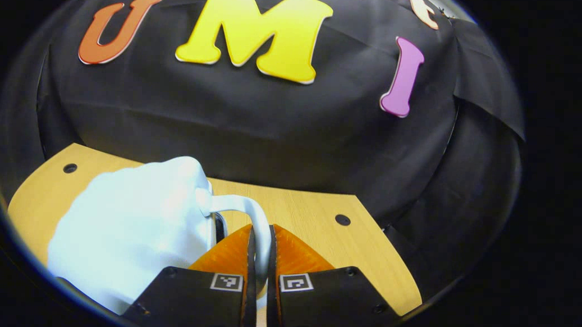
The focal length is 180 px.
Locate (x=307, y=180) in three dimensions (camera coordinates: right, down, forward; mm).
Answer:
(45, 54, 477)

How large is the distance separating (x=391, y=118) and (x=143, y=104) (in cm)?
59.5

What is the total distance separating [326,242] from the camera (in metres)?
0.370

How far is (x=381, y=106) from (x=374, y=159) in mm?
174

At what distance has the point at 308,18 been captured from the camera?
0.220 m

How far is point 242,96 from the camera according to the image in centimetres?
29.5

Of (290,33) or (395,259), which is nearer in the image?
(290,33)

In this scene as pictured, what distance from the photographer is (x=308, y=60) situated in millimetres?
279

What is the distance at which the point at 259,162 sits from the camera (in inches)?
15.72

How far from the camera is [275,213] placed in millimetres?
409

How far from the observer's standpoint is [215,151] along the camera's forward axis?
356 mm

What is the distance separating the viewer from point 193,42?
0.212 metres

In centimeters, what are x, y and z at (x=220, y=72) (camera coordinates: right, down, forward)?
(-12.2, -18.6, 26.1)

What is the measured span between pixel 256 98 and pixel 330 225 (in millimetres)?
376

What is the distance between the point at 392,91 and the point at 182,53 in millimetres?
472

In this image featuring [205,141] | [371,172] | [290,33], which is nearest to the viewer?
[290,33]

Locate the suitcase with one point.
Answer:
(133,233)

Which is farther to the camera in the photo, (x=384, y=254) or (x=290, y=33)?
(x=384, y=254)
